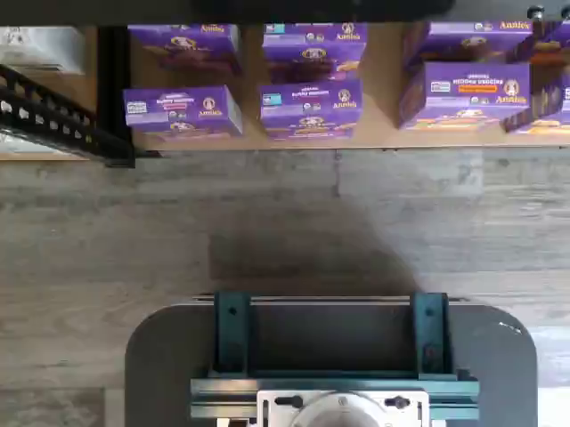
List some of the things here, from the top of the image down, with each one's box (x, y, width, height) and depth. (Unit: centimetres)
1. purple snack box: [403, 21, 130, 46], 73.1 cm
2. purple snack box: [263, 22, 104, 61], 74.7 cm
3. purple snack box: [128, 24, 112, 49], 78.8 cm
4. black metal shelf frame: [0, 28, 135, 139], 61.6 cm
5. purple snack box: [400, 62, 130, 69], 71.7 cm
6. purple snack box: [261, 79, 101, 61], 72.0 cm
7. purple snack box: [124, 86, 118, 53], 72.3 cm

